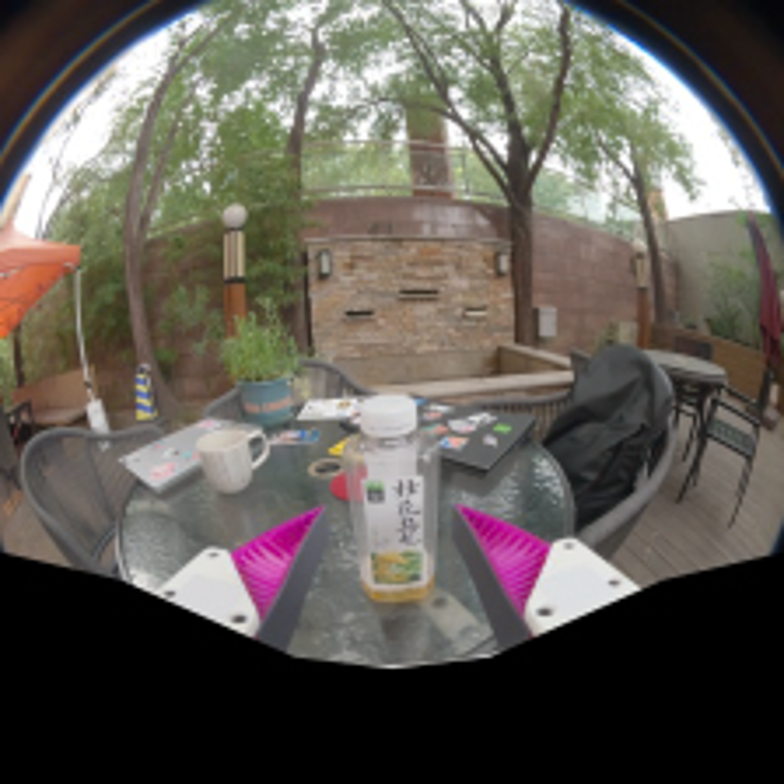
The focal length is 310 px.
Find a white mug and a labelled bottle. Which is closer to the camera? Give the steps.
White mug: pixel (232, 456), depth ~ 40.1 cm
Labelled bottle: pixel (393, 519), depth ~ 21.0 cm
Depths: 21.0 < 40.1
Answer: labelled bottle
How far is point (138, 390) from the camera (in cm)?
240.8
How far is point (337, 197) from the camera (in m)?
3.164
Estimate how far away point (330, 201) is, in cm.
316.2
